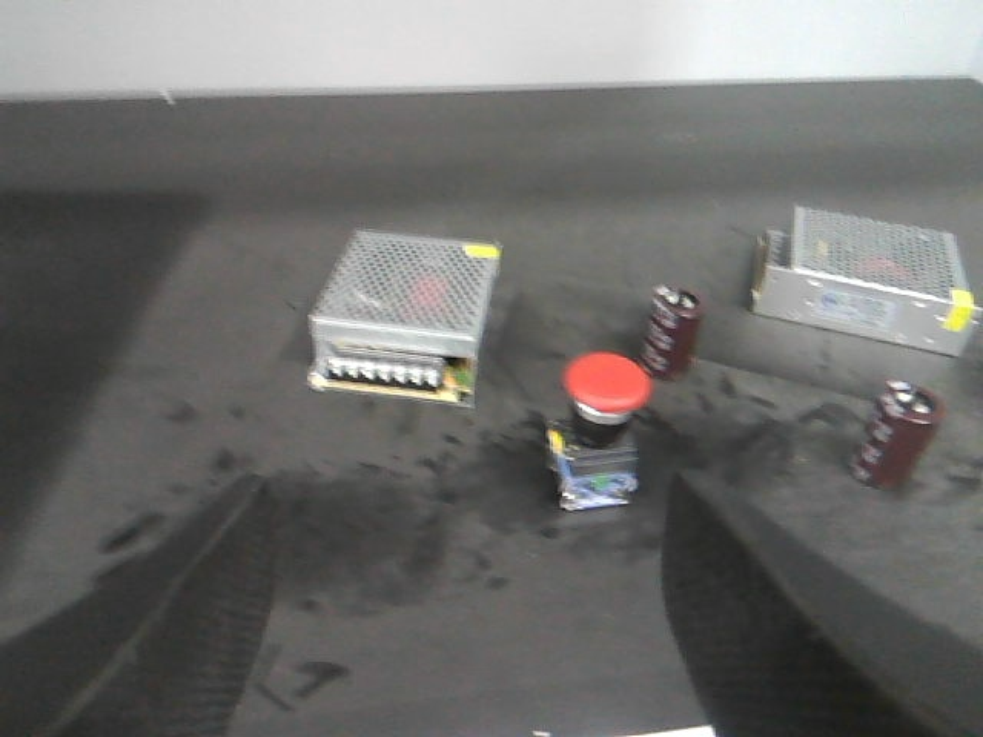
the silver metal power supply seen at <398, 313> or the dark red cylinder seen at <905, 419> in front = the dark red cylinder
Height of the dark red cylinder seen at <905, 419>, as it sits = 51 mm
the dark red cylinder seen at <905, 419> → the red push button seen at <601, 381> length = 154 mm
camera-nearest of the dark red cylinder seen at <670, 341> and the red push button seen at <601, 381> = the red push button
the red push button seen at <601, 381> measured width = 39 mm
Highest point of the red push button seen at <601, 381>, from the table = 77 mm
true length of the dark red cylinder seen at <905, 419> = 56 mm
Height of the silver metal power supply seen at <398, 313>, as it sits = 40 mm
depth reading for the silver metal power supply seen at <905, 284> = 491 mm
